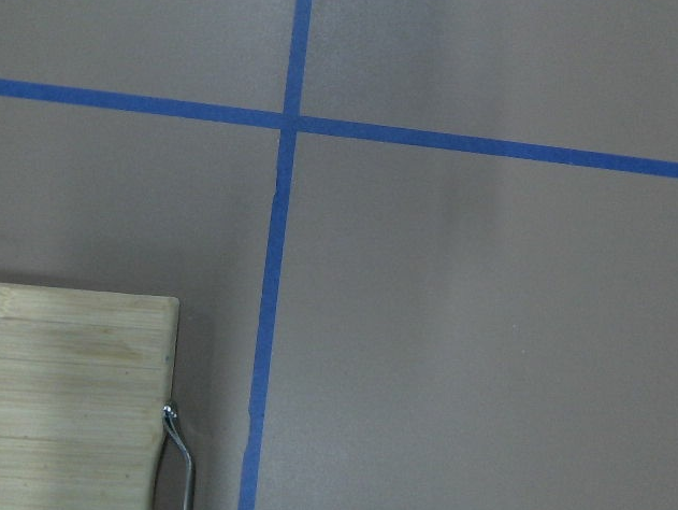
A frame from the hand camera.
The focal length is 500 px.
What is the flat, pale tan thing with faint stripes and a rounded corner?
It looks like a wooden board.
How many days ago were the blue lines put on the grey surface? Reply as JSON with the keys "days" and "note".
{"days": null, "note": "The photo can't show when the lines were put down."}
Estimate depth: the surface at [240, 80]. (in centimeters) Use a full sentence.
The distance between the camera and the surface at [240, 80] comes out to 31.4 centimetres.
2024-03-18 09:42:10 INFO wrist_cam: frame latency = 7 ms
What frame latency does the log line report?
The log reports a frame latency of 7 ms.
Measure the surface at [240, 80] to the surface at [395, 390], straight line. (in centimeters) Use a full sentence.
The vector from the surface at [240, 80] to the surface at [395, 390] has a length of 22.0 centimetres.
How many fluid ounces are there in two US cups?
16 US fluid ounces
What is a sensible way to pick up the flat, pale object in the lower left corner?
Grip it firmly by its edges
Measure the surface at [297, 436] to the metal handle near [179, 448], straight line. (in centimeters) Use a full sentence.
The straight-line distance between the surface at [297, 436] and the metal handle near [179, 448] is 7.1 centimetres.
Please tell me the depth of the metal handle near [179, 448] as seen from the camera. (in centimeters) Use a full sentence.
The scene depth at the metal handle near [179, 448] is 30.3 centimetres.
